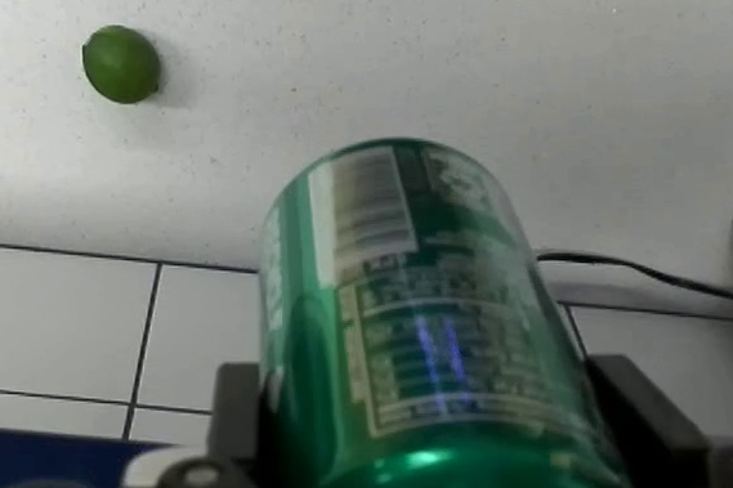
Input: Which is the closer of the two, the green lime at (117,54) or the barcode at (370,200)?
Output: the barcode
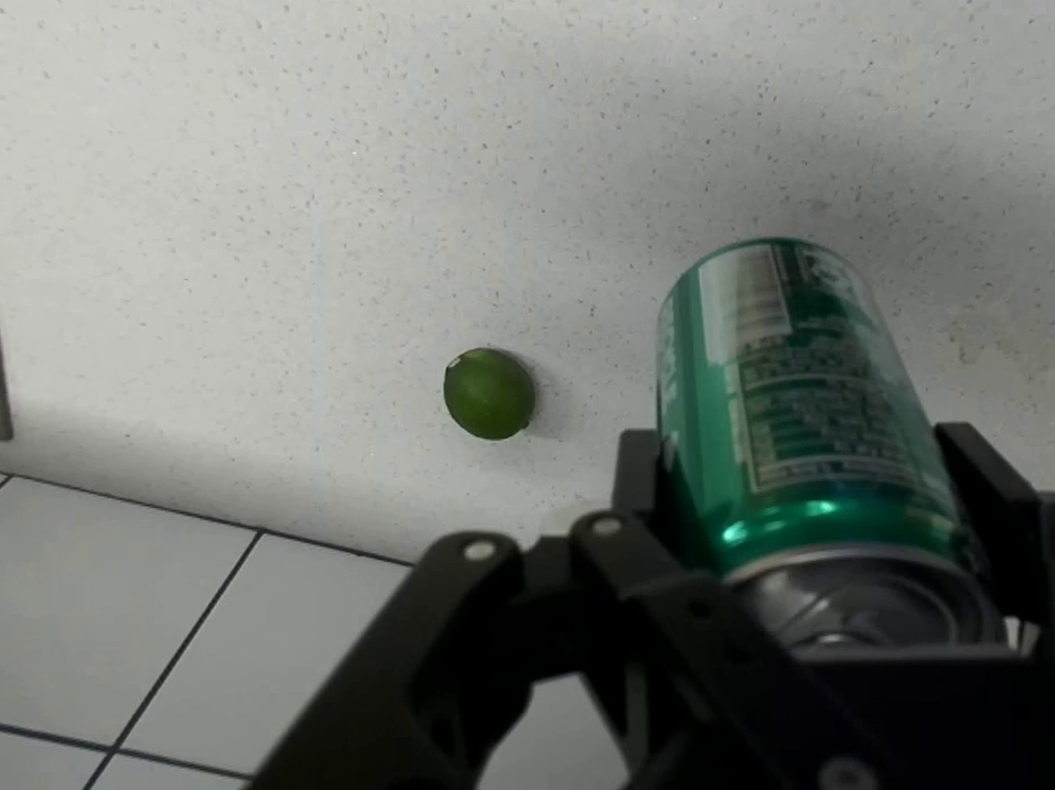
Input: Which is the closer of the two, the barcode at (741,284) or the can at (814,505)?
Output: the can
